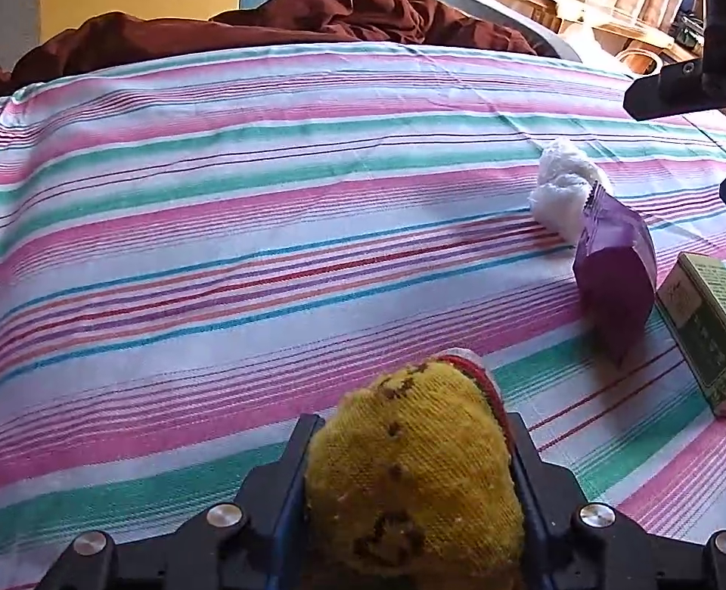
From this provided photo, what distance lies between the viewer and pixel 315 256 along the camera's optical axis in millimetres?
181

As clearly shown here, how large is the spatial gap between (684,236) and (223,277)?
0.269 meters

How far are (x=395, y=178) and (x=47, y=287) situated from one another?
6.63 inches

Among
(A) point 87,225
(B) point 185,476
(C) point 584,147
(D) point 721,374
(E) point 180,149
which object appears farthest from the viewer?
(C) point 584,147

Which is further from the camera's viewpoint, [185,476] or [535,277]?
[535,277]

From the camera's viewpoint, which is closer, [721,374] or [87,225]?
[721,374]

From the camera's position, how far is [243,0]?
28.11 inches

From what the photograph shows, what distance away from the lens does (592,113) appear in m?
0.357

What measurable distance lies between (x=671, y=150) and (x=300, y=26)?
403 mm

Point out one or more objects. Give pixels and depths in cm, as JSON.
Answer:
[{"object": "striped worktop", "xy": [184, 246], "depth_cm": 17.4}, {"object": "yellow knitted sock", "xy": [411, 495], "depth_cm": 8.0}]

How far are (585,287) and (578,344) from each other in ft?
0.075

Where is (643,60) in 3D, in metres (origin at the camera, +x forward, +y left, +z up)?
(0.910, -0.694, 0.604)

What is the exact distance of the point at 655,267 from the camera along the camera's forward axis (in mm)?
161

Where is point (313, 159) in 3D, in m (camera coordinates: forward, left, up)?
(0.230, 0.026, 0.069)

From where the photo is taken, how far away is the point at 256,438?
0.125 meters

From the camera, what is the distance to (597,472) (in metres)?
0.128

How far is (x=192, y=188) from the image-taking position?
20.0cm

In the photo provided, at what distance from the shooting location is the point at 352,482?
0.085 m
